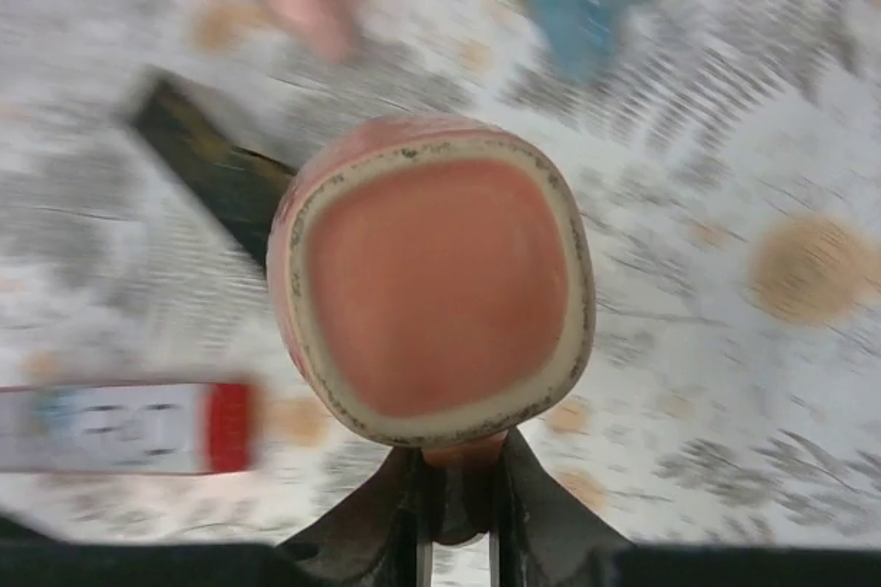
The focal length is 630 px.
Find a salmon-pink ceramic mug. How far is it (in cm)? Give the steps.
Pixel: (431, 268)
Edges: (270, 290), (591, 274)
Size in pixels = √((591 − 270)² + (290 − 274)²) = 321 px
Actual size ≈ 4.8 cm
Depth = focal length × actual size ÷ size in pixels = 630 × 4.8 ÷ 321 = 9.4 cm
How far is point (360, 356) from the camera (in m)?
0.09
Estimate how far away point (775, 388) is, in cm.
26.2
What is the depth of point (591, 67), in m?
0.30
